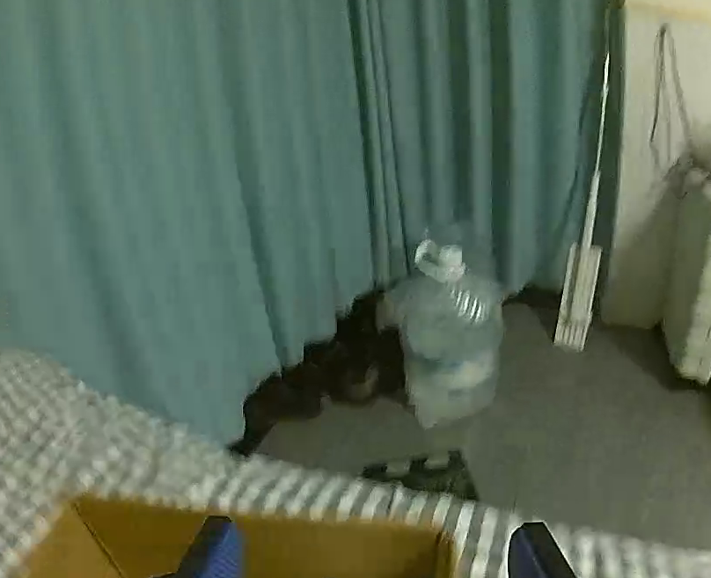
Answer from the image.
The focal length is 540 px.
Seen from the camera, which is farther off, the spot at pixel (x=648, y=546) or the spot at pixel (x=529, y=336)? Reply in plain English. Probably the spot at pixel (x=529, y=336).
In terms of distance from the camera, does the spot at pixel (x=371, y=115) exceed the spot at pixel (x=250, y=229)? yes
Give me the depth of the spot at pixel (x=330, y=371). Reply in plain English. It's roughly 1.60 meters from the lens.
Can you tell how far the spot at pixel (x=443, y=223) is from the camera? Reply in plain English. Depth: 1.97 meters.
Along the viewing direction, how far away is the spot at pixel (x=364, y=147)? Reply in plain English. The depth is 1.89 meters.
